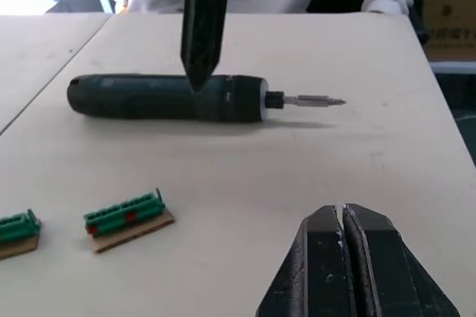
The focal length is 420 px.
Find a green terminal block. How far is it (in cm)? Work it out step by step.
Position in the image: (115, 217)
Endpoints: (86, 228), (161, 201)
Apparent span = √((161 − 86)² + (228 − 201)²) = 80 px
True span ≈ 4.7 cm
Distance from the camera = focal length × true span / apparent span = 420 × 4.7 / 80 = 24.7 cm
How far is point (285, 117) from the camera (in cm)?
37.6
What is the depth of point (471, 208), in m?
0.29
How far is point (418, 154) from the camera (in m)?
0.34
